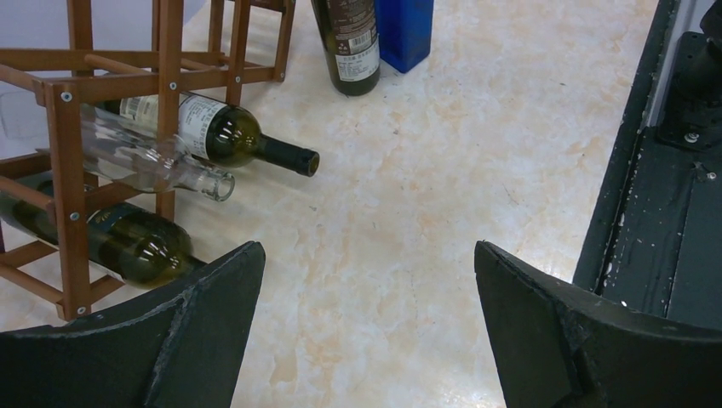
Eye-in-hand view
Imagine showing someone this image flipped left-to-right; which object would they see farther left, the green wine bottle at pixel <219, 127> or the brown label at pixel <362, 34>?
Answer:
the brown label
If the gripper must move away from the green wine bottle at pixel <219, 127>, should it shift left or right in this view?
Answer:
right
